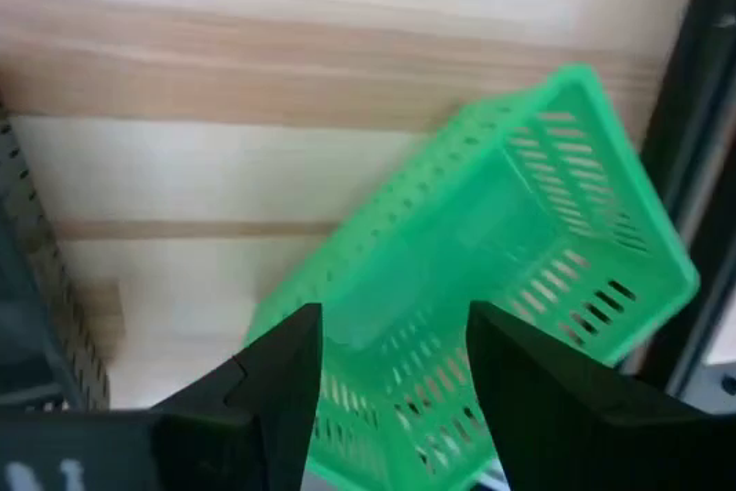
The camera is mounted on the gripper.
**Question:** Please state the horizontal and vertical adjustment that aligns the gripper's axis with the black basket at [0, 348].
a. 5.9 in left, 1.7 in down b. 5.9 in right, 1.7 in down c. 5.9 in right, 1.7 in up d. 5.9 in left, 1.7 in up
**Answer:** a

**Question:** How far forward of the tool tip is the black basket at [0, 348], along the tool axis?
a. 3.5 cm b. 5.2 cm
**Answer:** b

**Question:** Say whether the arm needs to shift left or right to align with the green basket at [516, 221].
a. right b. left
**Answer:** a

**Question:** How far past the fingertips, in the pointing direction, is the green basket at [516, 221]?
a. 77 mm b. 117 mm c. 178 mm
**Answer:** b

